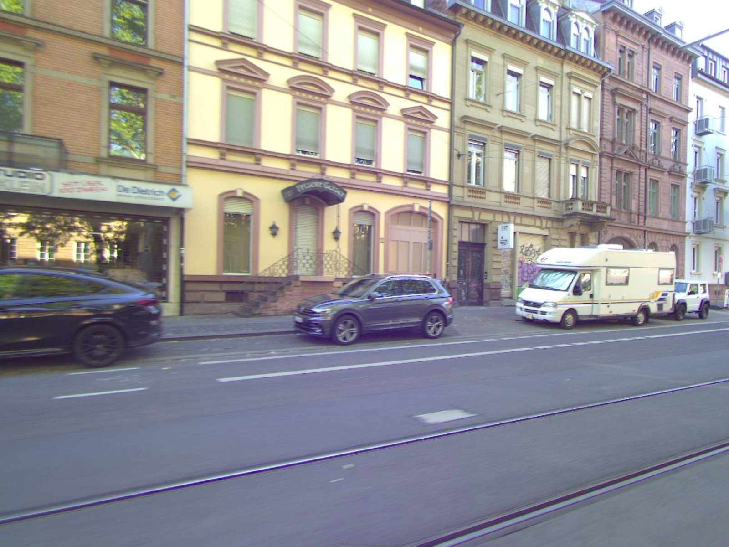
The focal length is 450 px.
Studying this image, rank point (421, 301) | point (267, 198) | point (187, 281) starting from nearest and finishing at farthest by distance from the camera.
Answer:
1. point (421, 301)
2. point (187, 281)
3. point (267, 198)

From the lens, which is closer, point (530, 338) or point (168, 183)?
point (530, 338)

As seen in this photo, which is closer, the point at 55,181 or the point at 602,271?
the point at 55,181

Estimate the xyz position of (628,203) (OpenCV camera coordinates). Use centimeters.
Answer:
(1610, -409, 2655)

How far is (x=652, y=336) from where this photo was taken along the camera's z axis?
11896 mm

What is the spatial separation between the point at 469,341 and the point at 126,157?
457 inches

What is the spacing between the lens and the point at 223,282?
1553 centimetres

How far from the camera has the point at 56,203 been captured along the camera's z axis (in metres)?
13.3

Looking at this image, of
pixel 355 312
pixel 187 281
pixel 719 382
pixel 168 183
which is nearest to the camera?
pixel 719 382

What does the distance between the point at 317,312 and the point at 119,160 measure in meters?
8.23

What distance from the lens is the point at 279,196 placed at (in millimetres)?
16433

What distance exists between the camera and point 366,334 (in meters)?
12.0

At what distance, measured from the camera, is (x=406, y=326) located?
1182 centimetres

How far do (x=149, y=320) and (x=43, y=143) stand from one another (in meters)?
6.87

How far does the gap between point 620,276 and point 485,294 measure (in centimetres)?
639

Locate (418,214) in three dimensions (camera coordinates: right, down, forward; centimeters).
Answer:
(243, -249, 1978)

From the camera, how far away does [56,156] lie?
502 inches

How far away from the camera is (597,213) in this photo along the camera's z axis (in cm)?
2328

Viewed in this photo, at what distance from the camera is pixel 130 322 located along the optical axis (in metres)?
8.52

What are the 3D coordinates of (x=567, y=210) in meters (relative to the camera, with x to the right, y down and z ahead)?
(10.58, -3.14, 22.84)

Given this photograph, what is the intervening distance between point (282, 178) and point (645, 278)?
14.2 metres

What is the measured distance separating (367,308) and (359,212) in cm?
777

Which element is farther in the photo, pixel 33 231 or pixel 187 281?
pixel 33 231
